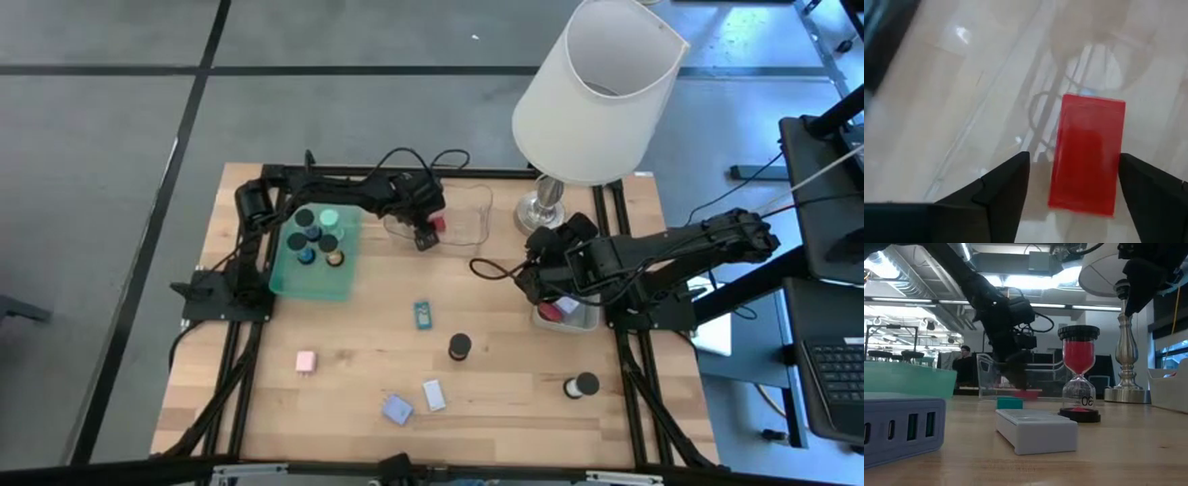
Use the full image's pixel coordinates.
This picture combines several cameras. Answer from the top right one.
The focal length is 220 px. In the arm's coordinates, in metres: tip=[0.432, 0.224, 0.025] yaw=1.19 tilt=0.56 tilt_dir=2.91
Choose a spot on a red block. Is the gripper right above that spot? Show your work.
Red block: pixel (1087, 154)
Where the gripper would land: (1073, 162)
Gap right in the picture ≈ 0.007 m
Gap up in the picture ≈ 0.004 m
Picture right, in the arm's axes = (cos(yaw), sin(yaw)) = (cos(1.19), sin(1.19)) = (0.372, 0.928)
Picture up, in the arm's axes = (-sin(yaw), cos(yaw)) = (-0.928, 0.372)
Move = gap right × picture right + gap up × picture up = 0.007 × (0.372, 0.928) + 0.004 × (-0.928, 0.372) = (-0.001, 0.008) m
New position = tip + move = (0.432, 0.224) + (-0.001, 0.008) = (0.431, 0.232) m
Distance to move = √((-0.001)² + 0.008²) = 0.008 m
Lined up (within 0.02 m)? 0.008 < 0.02, so yes
